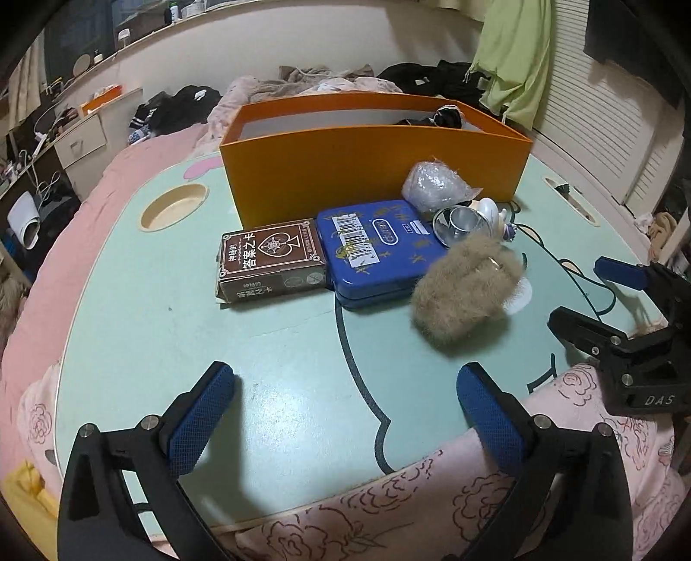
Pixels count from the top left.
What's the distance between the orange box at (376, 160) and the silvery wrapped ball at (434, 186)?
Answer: 4.1 cm
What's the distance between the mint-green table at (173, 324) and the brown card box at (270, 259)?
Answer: 6.9 cm
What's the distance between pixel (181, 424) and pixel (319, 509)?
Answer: 5.5 cm
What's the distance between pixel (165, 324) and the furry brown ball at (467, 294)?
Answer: 15.6 cm
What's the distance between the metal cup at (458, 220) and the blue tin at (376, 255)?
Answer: 5.1 cm
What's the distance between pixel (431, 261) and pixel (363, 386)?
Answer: 6.9 cm
